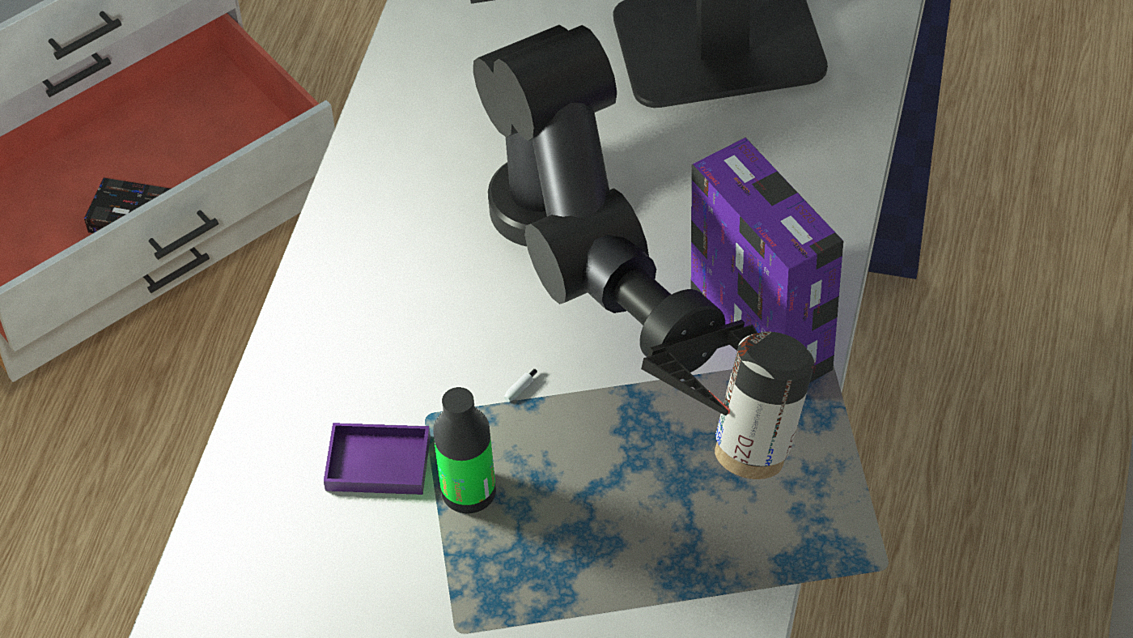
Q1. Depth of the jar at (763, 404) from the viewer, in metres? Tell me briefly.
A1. Around 2.15 metres.

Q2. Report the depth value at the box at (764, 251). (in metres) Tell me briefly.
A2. Roughly 2.28 metres from the viewpoint.

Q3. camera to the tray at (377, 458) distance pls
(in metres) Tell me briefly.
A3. The tray at (377, 458) sits about 2.38 metres away.

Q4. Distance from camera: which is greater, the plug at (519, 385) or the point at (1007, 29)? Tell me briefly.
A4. I'd go with the point at (1007, 29).

